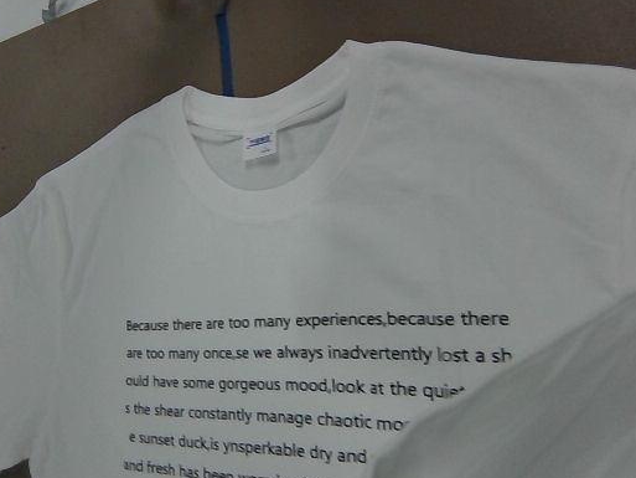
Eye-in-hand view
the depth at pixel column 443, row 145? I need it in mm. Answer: Pixel column 443, row 145 is at a depth of 386 mm.
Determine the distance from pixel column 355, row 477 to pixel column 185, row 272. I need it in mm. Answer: The segment joining pixel column 355, row 477 and pixel column 185, row 272 has a length of 203 mm.
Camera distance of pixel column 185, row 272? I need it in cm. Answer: Relative to the camera, pixel column 185, row 272 sits at a depth of 46.6 cm.
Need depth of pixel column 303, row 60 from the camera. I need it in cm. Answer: Pixel column 303, row 60 has a depth from the camera of 43.6 cm.
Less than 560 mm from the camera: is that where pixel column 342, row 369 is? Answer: yes
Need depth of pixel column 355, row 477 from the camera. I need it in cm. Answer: The range from the camera to pixel column 355, row 477 is 39.2 cm.
